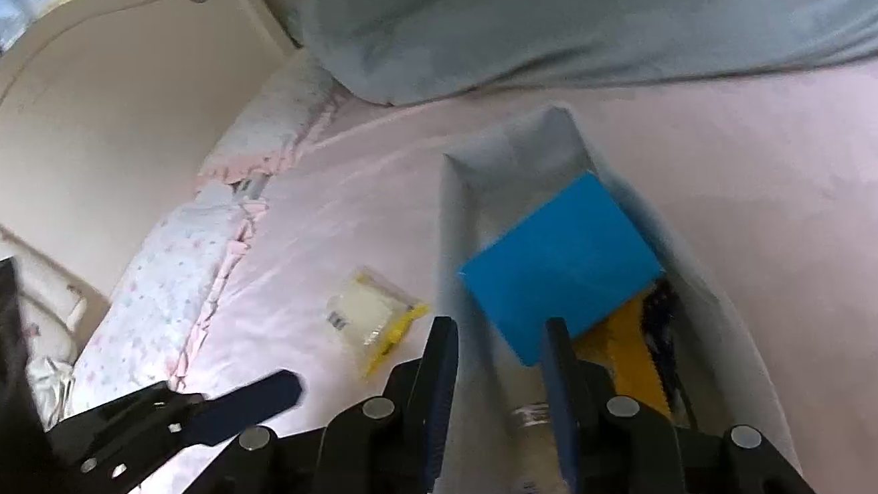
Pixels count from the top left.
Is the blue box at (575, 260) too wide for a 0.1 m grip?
Nope
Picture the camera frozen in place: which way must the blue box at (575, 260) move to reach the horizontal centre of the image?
Left
